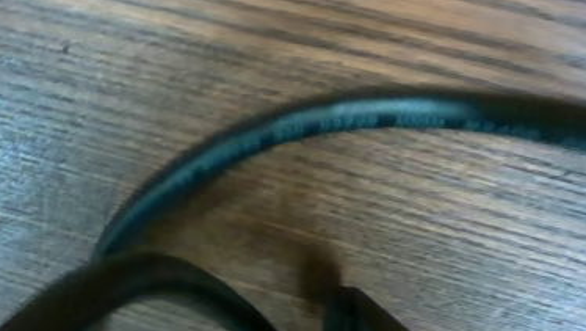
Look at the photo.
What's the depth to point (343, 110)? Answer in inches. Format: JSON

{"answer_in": 3.5}

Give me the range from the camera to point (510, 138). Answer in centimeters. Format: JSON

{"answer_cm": 9.1}

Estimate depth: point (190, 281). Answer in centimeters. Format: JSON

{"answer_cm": 10.3}

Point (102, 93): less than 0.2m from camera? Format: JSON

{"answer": true}

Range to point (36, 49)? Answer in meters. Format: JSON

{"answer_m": 0.086}

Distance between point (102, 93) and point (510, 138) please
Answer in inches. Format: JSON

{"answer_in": 2.8}

